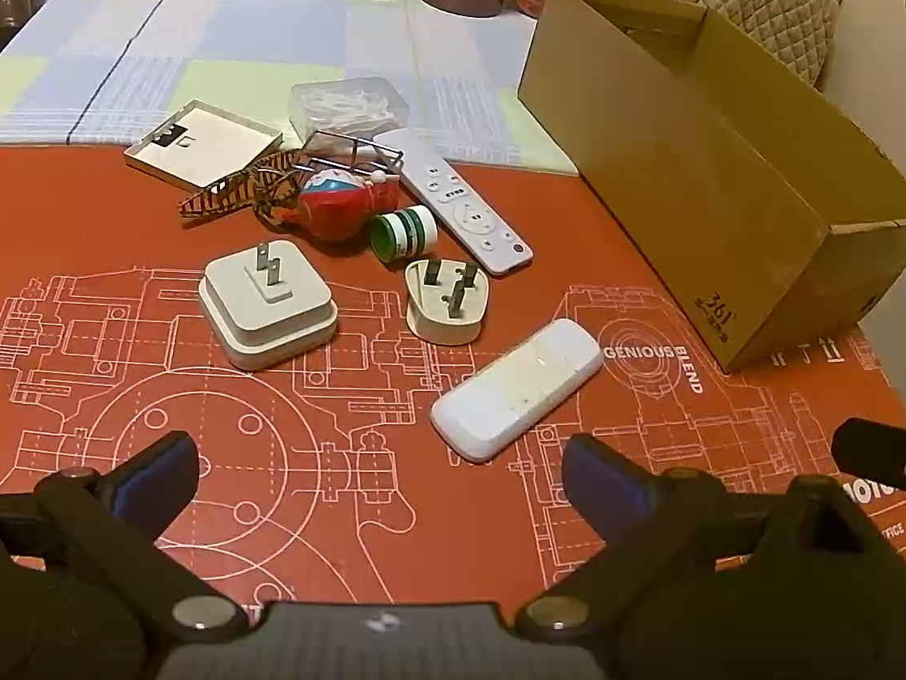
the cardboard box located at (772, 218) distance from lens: 30 cm
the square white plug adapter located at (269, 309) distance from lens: 30 cm
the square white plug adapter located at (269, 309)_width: 6 cm
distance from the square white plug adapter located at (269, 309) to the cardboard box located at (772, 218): 29 cm
